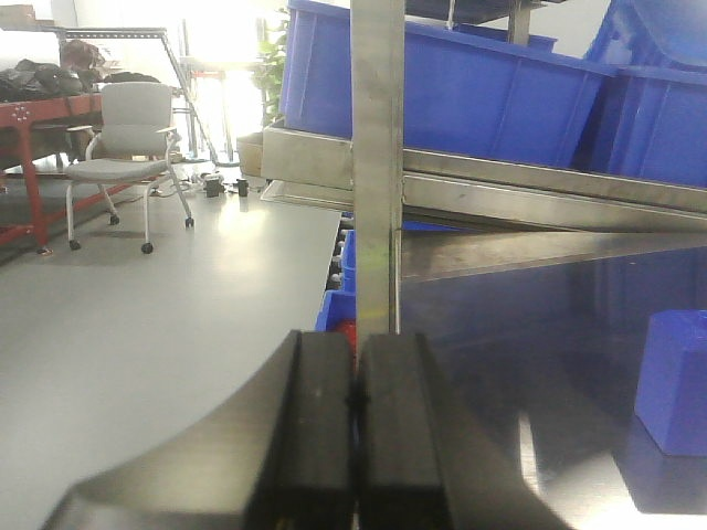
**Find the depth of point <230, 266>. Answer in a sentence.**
The distance from the camera to point <230, 266> comes out to 241.8 cm.

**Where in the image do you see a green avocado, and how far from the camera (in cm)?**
I can't answer that: there isn't a green avocado in the photo.

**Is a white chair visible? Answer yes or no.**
Yes.

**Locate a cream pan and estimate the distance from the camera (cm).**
This photo doesn't show any cream pan.

